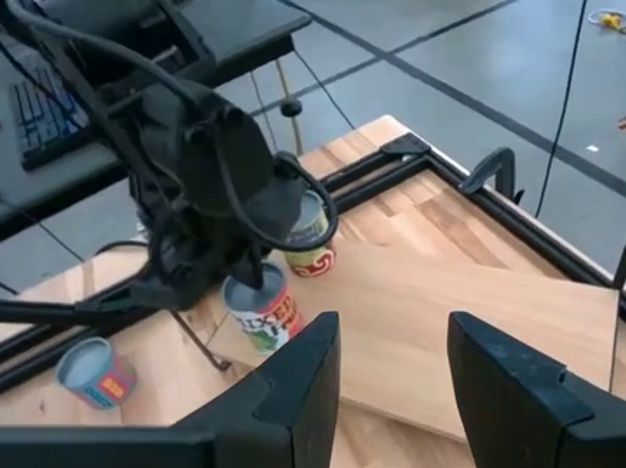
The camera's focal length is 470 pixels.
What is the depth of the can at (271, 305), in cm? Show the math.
Actual size ≈ 6.0 cm
Opposite edges: (236, 321), (293, 297)
Apparent size = √((293 - 236)² + (321 - 297)²) = 62 px
Depth = focal length · actual size / apparent size = 470 · 6.0 / 62 = 45.5 cm
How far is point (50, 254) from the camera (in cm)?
211.5
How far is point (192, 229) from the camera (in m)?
0.368
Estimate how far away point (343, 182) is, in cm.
74.2
